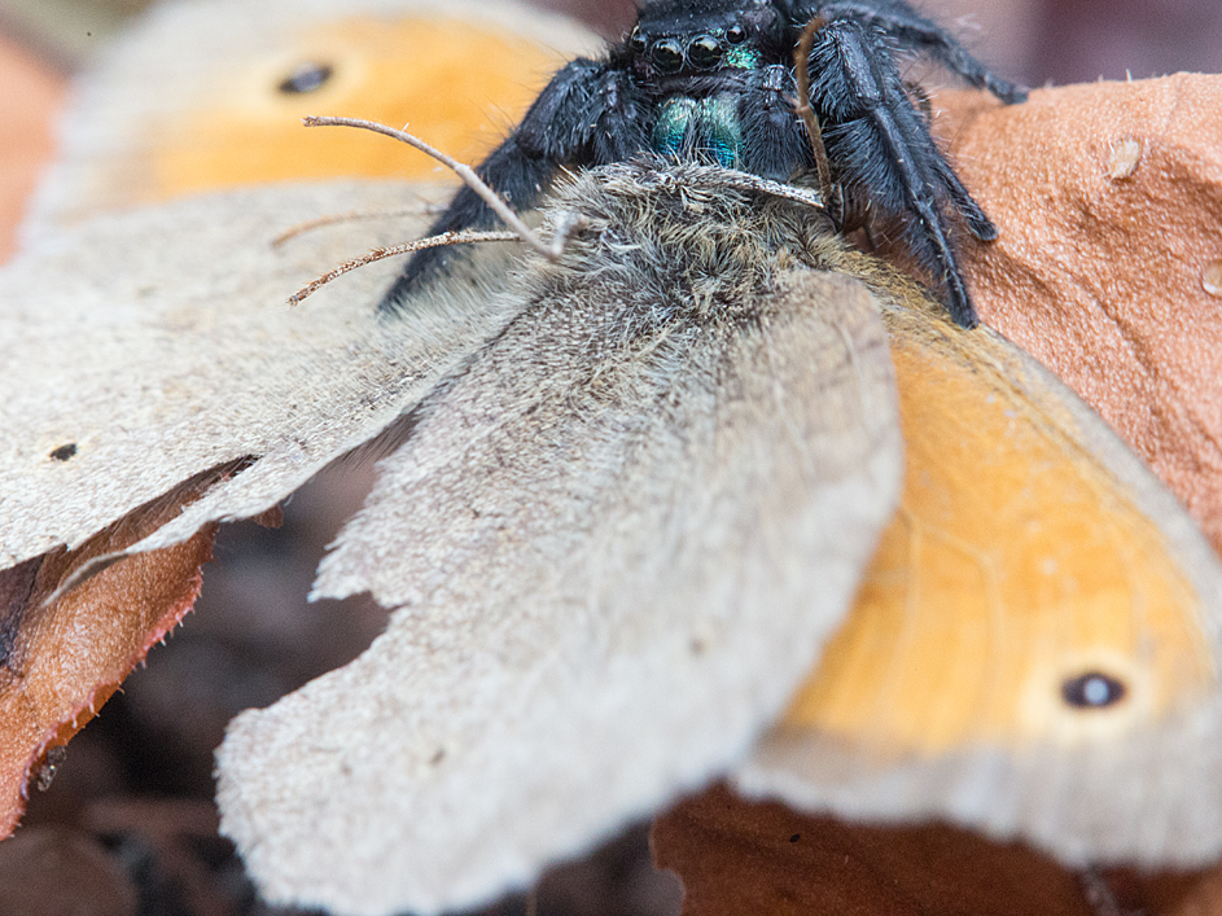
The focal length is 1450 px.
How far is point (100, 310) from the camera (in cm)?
3.7
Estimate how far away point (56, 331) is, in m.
0.036
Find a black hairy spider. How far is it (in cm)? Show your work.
Position in the image: (753, 99)
Edge pixels: (506, 136), (1024, 90)
Span in the image = sqrt((1024 - 506)^2 + (136 - 90)^2) = 520 px
True span: about 1.1 cm
Distance = focal length * true span / span in the image = 1450 * 1.1 / 520 = 3.1 cm
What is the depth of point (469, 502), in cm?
2.9
